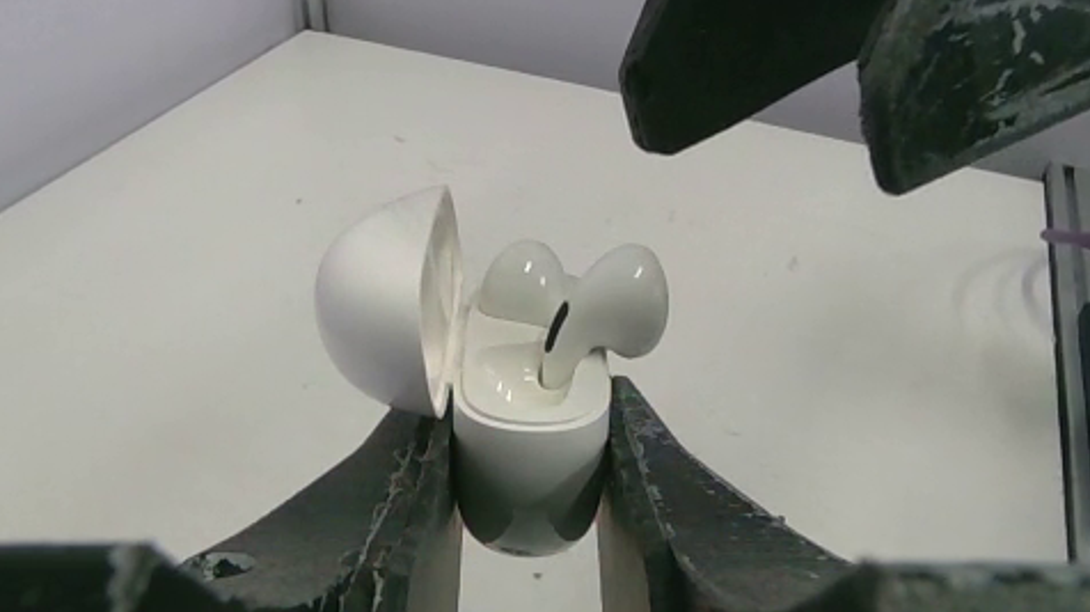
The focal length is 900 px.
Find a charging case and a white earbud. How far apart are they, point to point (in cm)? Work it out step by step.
Charging case: at (401, 326), depth ~ 10.9 cm
White earbud: at (614, 308), depth ~ 12.5 cm
Gap across the image ~ 2.7 cm
Depth gap = 12.5 - 10.9 = 1.6 cm
Distance = sqrt(gap across the image**2 + depth gap**2) = sqrt(2.7**2 + 1.6**2) = 3.1 cm
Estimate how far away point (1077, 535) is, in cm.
44.5
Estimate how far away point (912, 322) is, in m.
0.57
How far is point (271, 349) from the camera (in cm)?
53.3
